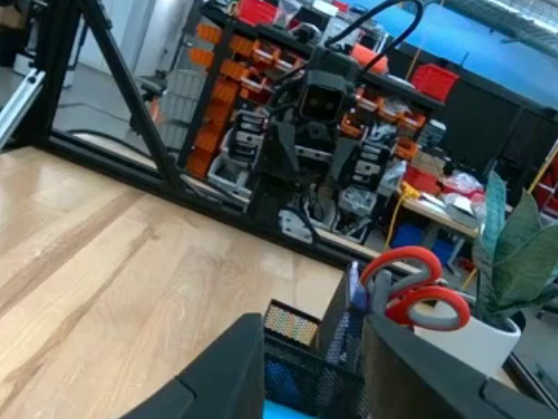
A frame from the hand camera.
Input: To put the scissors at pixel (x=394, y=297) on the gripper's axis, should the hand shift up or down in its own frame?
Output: For pointing at the scissors at pixel (x=394, y=297), the required vertical shift in the gripper's own frame is down.
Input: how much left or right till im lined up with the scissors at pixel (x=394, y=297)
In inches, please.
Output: Roughly 3.3 in to the right for the scissors at pixel (x=394, y=297).
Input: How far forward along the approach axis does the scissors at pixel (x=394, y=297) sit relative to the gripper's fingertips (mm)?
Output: 224 mm in the pointing direction.
